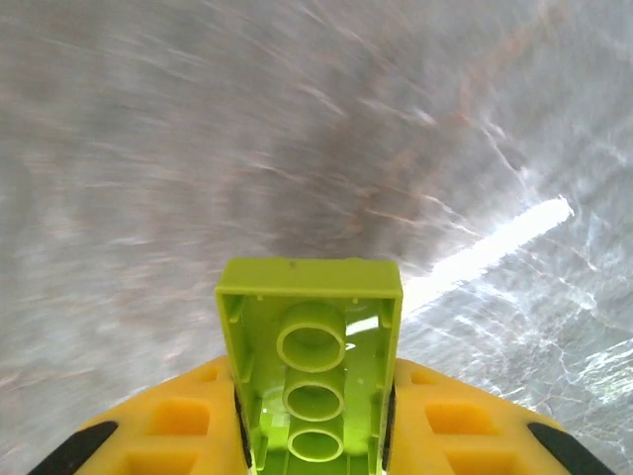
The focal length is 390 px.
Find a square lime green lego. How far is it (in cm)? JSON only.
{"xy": [311, 326], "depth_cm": 7.0}
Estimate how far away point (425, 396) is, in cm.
7.2
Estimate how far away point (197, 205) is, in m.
0.120
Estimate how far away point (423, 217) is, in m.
0.112
